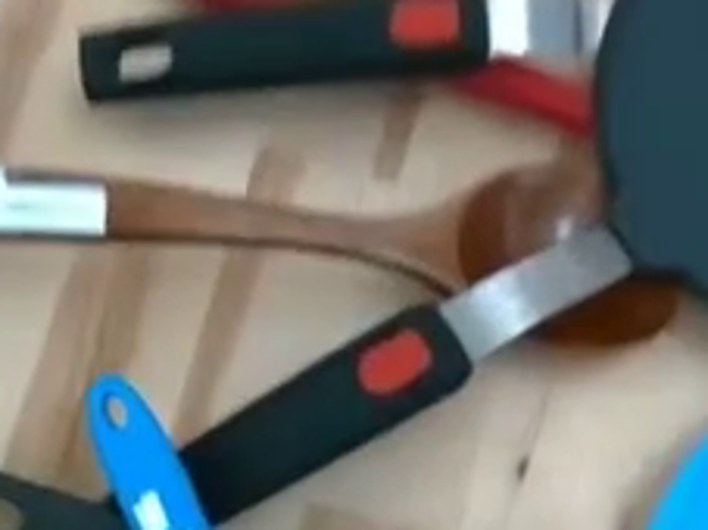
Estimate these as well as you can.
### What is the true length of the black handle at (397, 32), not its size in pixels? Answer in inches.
4.6 inches

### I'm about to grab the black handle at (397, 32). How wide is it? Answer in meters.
0.022 meters

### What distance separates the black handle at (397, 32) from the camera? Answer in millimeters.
287 millimeters

